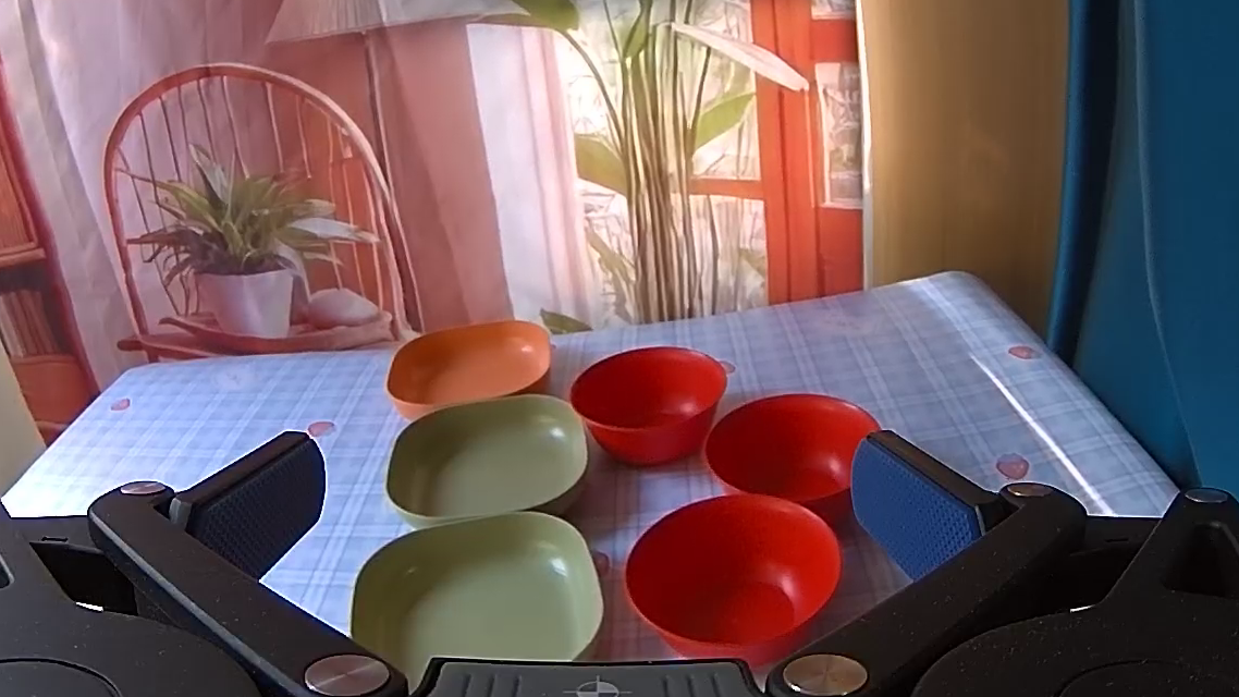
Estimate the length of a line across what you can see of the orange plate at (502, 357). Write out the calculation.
Physical span ≈ 15.7 cm
Edges: (387, 384), (550, 344)
Apparent span = √((550 - 387)² + (384 - 344)²) = 168 px
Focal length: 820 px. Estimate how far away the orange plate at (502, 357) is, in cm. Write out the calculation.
Depth = focal length × physical span / apparent span = 820 × 15.7 / 168 = 76.6 cm
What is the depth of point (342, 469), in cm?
62.3
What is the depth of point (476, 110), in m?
0.852
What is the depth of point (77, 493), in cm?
62.1
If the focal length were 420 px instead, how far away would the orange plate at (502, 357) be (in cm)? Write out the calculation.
Depth = focal length × physical span / apparent span = 420 × 15.7 / 168 = 39.2 cm
